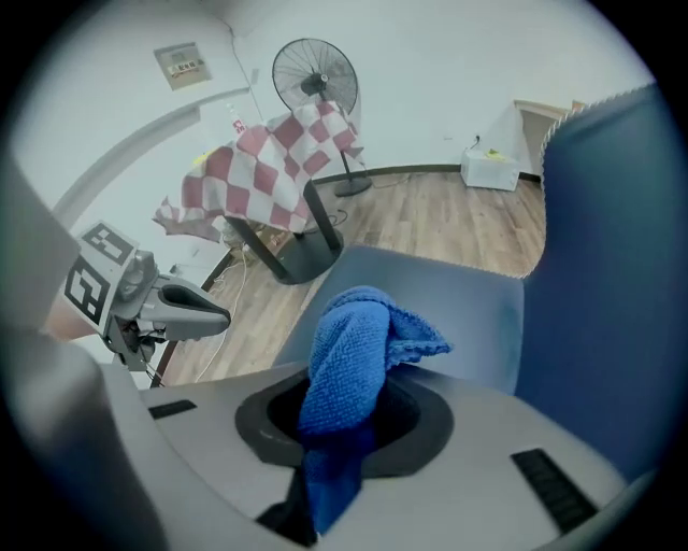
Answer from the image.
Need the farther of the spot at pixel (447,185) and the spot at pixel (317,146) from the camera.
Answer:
The spot at pixel (447,185)
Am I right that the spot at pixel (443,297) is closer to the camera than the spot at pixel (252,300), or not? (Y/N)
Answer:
Y
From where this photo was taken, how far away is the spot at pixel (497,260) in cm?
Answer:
67.9 cm
